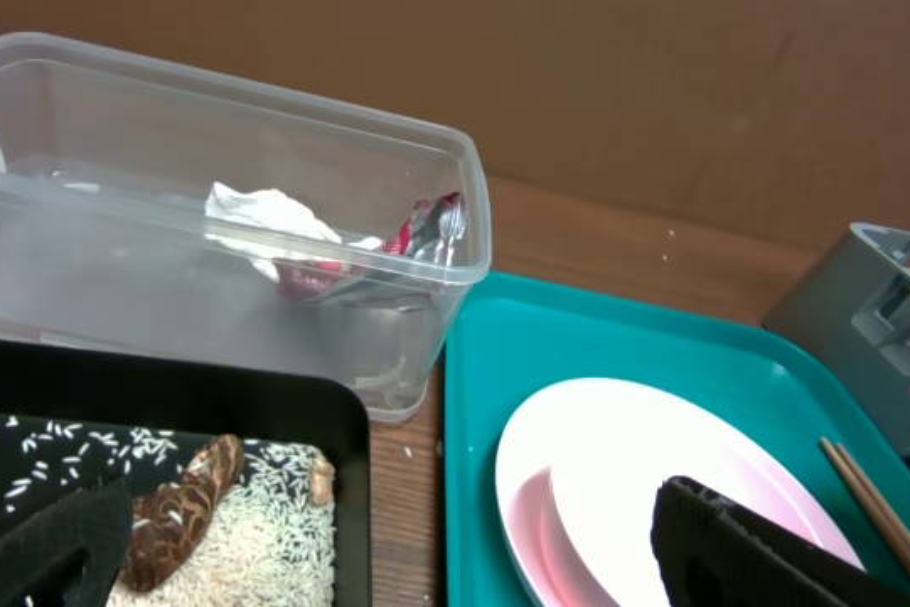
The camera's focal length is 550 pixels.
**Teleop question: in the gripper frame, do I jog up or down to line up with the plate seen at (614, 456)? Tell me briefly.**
Shift down.

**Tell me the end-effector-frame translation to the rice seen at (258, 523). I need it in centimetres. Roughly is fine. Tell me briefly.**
Shift 6 centimetres left, 12 centimetres down and 10 centimetres forward.

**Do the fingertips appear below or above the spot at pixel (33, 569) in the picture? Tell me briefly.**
In the picture, the fingertips are above the spot at pixel (33, 569).

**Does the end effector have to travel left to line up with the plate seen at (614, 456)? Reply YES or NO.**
NO

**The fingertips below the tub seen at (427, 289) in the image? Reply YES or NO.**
YES.

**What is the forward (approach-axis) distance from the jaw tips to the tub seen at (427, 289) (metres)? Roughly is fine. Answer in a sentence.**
The forward distance from the fingertips along the gripper's pointing direction to the tub seen at (427, 289) is 0.15 metres.

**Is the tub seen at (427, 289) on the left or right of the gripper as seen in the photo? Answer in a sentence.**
To bring the tool in line with the tub seen at (427, 289), nudge it right.

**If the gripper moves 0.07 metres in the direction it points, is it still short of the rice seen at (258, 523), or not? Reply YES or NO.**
YES

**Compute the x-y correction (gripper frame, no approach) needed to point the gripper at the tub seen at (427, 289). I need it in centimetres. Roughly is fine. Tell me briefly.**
You'd move 2 centimetres right and 3 centimetres down.

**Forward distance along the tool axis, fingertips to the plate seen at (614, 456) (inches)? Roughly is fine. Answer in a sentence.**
Depth-wise, along the approach, the plate seen at (614, 456) lies in front of the fingers by 7 inches.

